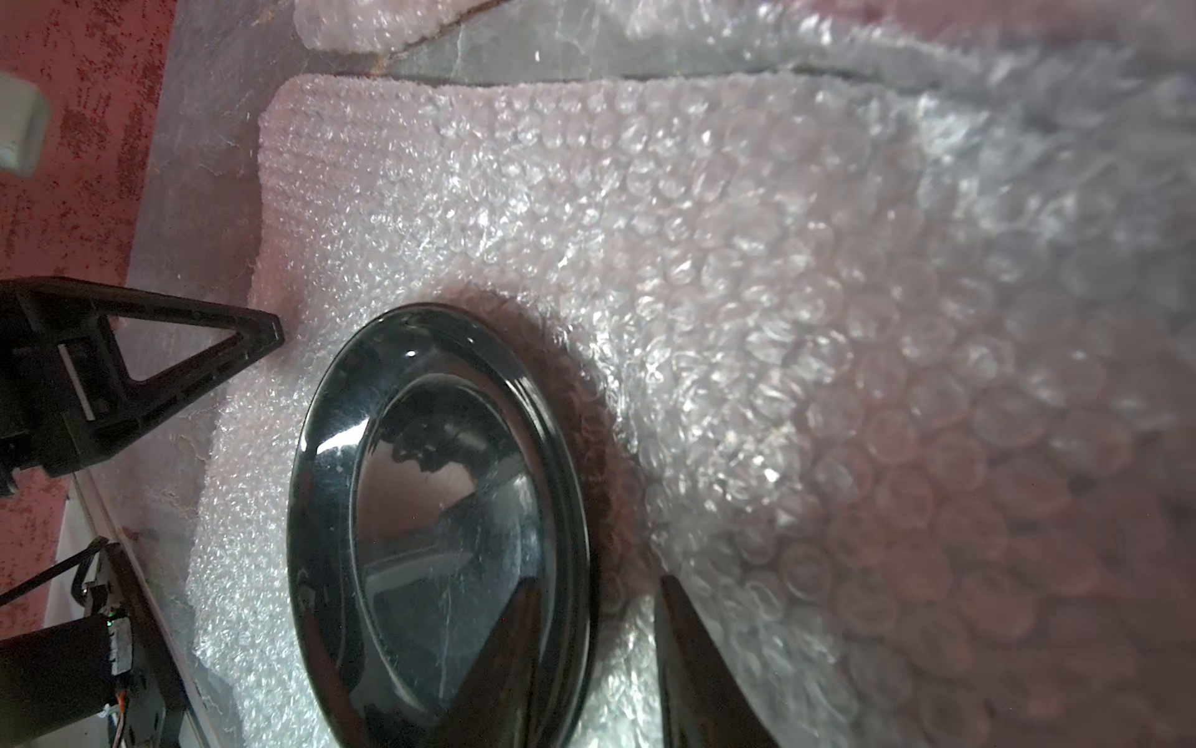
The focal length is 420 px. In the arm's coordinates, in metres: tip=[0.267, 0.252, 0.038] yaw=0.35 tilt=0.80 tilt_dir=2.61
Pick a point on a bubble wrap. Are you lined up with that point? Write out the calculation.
Bubble wrap: pixel (849, 294)
Going straight down, the gripper lands at: (642, 573)
Gap right in the picture ≈ 0.054 m
Gap up in the picture ≈ 0.066 m
Picture right, in the arm's axes = (cos(yaw), sin(yaw)) = (cos(0.35), sin(0.35)) = (0.939, 0.343)
Picture up, in the arm's axes = (-sin(yaw), cos(yaw)) = (-0.343, 0.939)
Move = gap right × picture right + gap up × picture up = 0.054 × (0.939, 0.343) + 0.066 × (-0.343, 0.939) = (0.028, 0.080) m
Goal = tip + move = (0.267, 0.252) + (0.028, 0.080) = (0.295, 0.332) m
Length of the move = √(0.028² + 0.080²) = 0.085 m
Lined up (within 0.02 m)? 0.085 ≥ 0.02, so no
